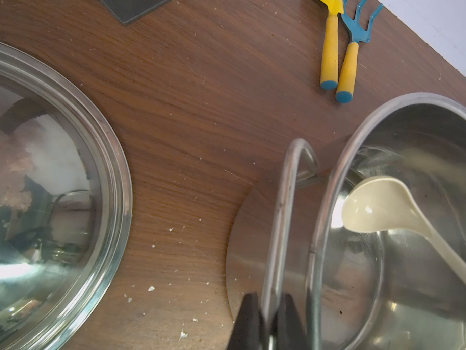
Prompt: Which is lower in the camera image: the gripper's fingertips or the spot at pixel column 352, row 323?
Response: The spot at pixel column 352, row 323

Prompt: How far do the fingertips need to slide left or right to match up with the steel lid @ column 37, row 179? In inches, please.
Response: Left: 7.8 in

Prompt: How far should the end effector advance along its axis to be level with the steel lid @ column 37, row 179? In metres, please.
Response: About 0.106 m

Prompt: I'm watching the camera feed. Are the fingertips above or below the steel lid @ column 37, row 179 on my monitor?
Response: Below

